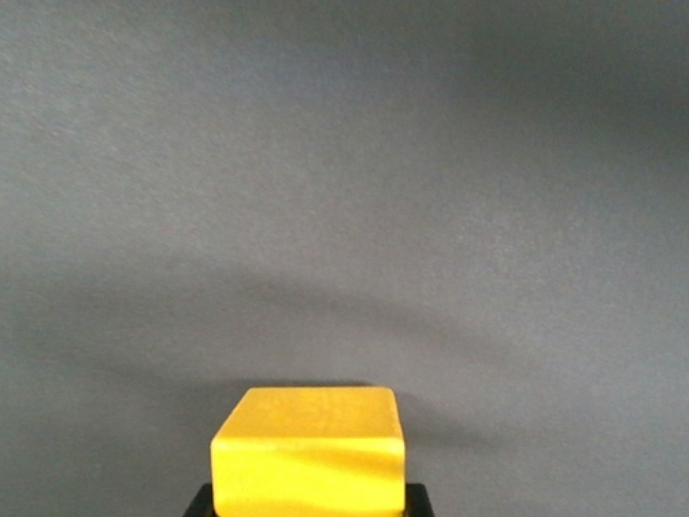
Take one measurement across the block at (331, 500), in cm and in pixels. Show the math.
Real size ~ 4.9 cm
Endpoints: (213, 500), (406, 500)
Apparent size = 406 - 213 = 193 px
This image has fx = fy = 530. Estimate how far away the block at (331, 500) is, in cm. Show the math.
Depth = focal length * real size / apparent size = 530 * 4.9 / 193 = 13.5 cm
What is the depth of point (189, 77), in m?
0.185
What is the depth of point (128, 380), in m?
0.198
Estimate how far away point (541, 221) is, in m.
0.191
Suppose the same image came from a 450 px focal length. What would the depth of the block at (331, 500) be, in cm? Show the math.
Depth = focal length * real size / apparent size = 450 * 4.9 / 193 = 11.4 cm
